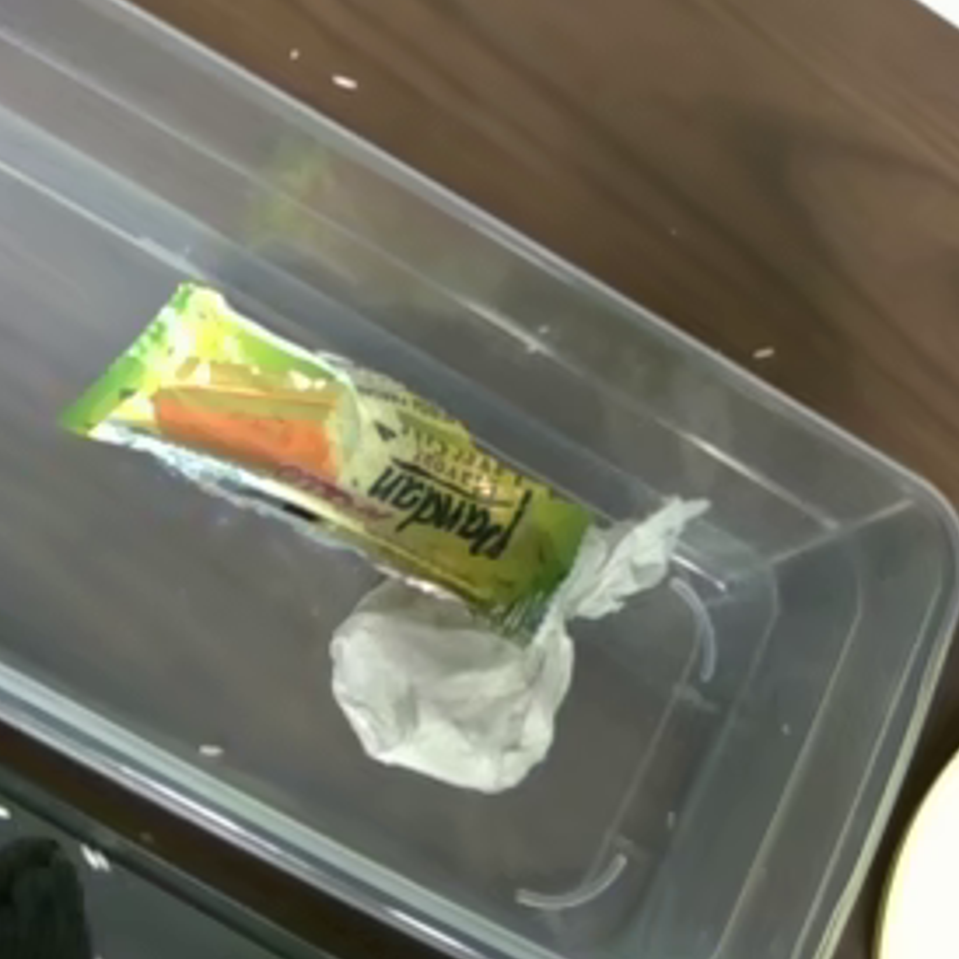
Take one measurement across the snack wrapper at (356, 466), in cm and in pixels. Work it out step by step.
Real size ≈ 13.5 cm
Edges: (128, 352), (570, 573)
Apparent size = √((570 − 128)² + (573 − 352)²) = 494 px
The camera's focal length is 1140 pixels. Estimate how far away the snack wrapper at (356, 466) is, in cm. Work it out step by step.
Distance = focal length × real size ÷ apparent size = 1140 × 13.5 ÷ 494 = 31.2 cm
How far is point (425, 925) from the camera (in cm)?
21.4
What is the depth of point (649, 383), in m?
0.272
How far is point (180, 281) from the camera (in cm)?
32.9
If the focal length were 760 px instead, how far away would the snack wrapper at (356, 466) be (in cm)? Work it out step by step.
Distance = focal length × real size ÷ apparent size = 760 × 13.5 ÷ 494 = 20.8 cm
